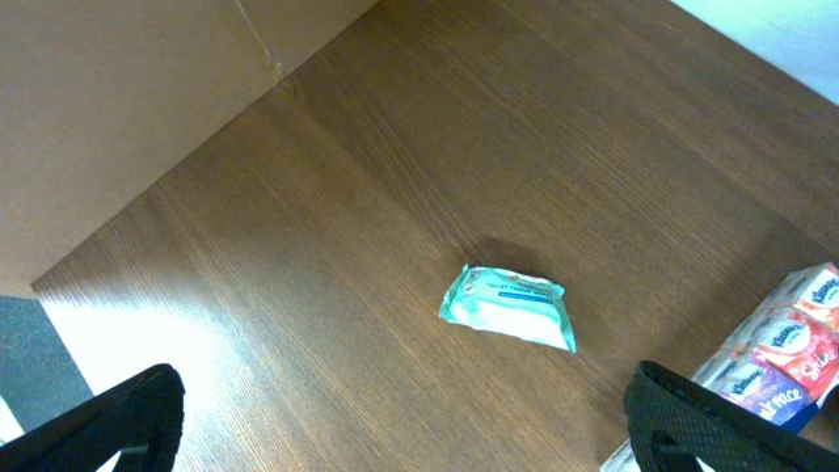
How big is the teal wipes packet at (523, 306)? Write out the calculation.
True size ~ 11.2 cm
Opposite edges: (448, 289), (567, 317)
Size in the image = sqrt((567 - 448)**2 + (317 - 289)**2) = 122 px
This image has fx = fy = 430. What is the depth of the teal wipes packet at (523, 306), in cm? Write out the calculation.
Depth = focal length * true size / size in the image = 430 * 11.2 / 122 = 39.5 cm
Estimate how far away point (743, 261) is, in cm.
42.5
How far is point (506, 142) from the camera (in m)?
0.49
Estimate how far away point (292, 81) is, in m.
0.54
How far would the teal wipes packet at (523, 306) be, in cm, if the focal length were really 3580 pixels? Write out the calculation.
Depth = focal length * true size / size in the image = 3580 * 11.2 / 122 = 328.7 cm
